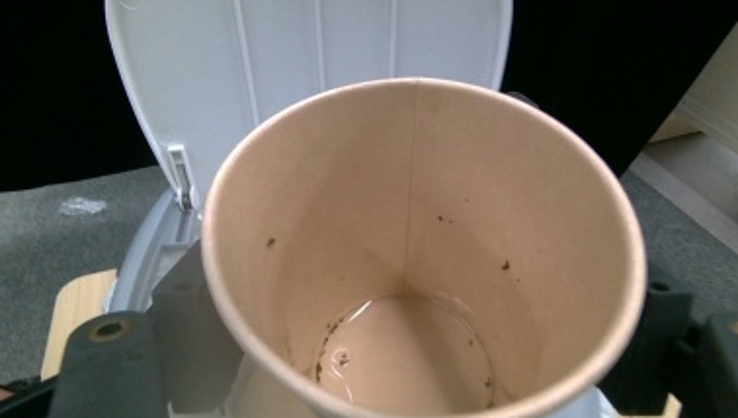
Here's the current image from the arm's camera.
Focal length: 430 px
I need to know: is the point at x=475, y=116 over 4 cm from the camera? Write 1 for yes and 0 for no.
1

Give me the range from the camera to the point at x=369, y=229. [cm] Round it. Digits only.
14

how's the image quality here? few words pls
Slightly soft and grainy, but usable

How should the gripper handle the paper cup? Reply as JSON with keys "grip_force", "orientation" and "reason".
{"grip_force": "light", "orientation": "keep upright until ready to dump", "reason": "thin walls can crush, and there are wet-looking residue and dark specks inside"}

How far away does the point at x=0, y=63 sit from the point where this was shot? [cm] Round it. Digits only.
103

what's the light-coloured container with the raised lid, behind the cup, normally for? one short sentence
It looks like a lidded bin, normally used for throwing away rubbish.

